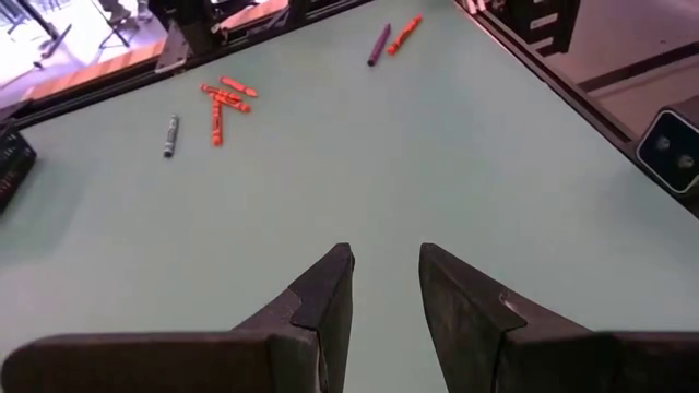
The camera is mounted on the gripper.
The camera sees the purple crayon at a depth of 455 millimeters.
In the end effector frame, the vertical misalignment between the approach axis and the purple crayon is 94 millimeters up.
